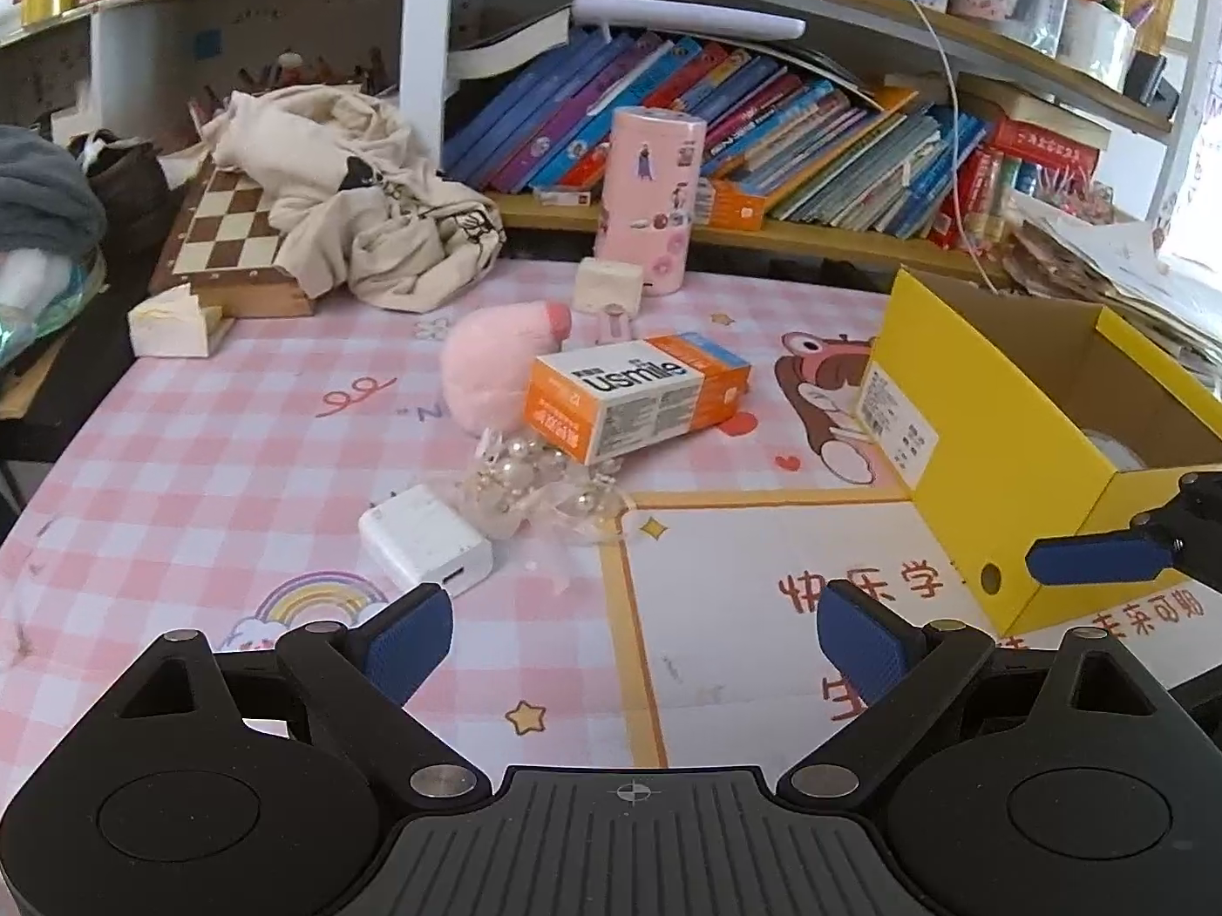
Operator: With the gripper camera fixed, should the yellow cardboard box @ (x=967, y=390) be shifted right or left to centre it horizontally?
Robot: left
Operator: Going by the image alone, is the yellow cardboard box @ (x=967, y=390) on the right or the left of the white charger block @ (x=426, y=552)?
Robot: right
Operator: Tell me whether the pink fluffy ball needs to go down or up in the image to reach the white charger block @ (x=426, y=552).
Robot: down
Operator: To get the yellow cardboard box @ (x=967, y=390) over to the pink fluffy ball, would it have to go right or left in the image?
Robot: left
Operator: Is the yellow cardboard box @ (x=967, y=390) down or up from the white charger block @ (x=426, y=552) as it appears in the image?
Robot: up
